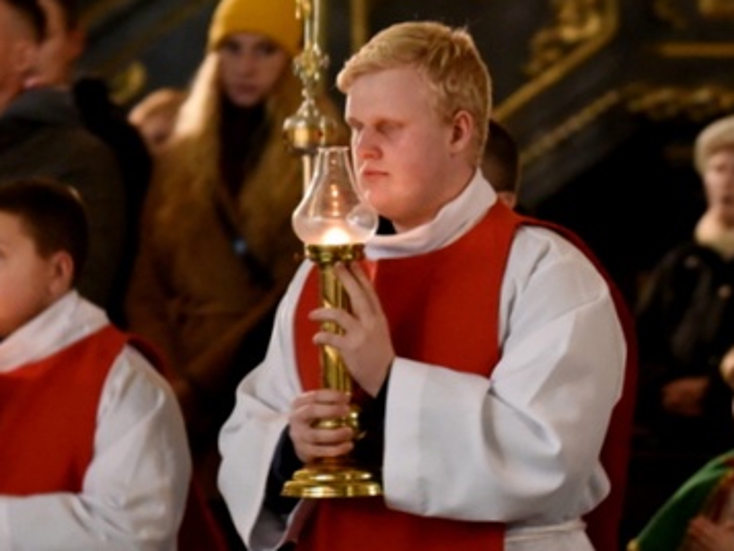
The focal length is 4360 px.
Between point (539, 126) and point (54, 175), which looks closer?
point (54, 175)

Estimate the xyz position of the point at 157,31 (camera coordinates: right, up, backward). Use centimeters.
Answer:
(-78, 91, -1620)

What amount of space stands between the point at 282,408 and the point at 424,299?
1.11 feet

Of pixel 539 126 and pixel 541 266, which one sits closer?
pixel 541 266

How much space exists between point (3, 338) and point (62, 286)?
0.18m

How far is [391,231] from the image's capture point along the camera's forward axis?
8575mm

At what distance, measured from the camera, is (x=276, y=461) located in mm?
7665

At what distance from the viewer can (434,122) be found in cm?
759

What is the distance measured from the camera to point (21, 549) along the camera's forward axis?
27.8 feet

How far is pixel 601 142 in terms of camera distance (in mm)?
15549

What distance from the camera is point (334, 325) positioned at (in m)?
7.41

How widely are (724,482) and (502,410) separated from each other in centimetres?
298

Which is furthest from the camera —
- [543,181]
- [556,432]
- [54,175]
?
[543,181]

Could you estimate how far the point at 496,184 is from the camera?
9111mm

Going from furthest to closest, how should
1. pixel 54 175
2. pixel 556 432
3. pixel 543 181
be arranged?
pixel 543 181
pixel 54 175
pixel 556 432

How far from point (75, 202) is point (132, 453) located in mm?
593

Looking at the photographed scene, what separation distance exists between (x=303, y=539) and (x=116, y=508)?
0.75m

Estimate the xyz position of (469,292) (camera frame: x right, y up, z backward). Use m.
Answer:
(0.18, -0.03, -7.76)

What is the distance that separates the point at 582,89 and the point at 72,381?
7.15 metres

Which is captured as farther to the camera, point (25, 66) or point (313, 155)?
point (25, 66)

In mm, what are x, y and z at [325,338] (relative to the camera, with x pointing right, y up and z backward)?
(-69, -106, -7334)

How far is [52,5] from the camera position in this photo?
1140 centimetres

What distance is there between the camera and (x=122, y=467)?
28.4 feet
